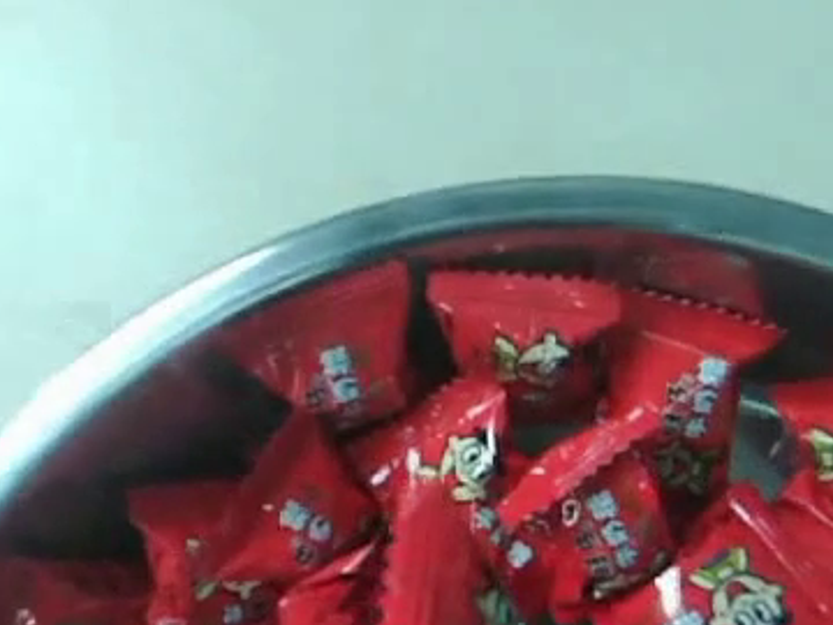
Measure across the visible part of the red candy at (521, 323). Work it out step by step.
Real size ≈ 2.4 cm
Edge pixels: (516, 412), (524, 273)
Size in pixels = √((524 − 516)² + (412 − 273)²) = 139 px
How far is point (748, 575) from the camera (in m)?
0.180
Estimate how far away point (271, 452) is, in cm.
17.9
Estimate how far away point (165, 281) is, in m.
0.212
